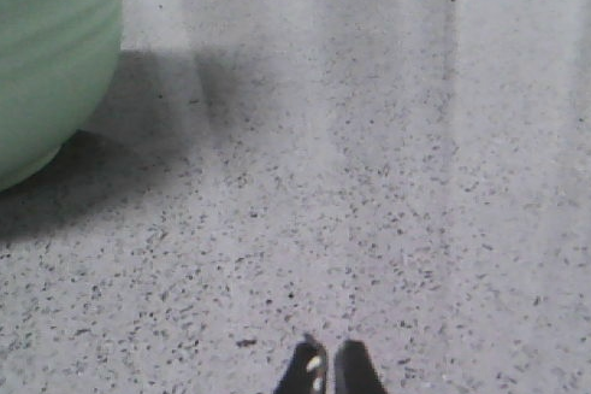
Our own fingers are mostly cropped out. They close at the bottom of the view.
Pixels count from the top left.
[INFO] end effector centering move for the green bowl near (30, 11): left 10.0 cm and up 6.7 cm
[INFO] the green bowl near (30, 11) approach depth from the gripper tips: 11.6 cm
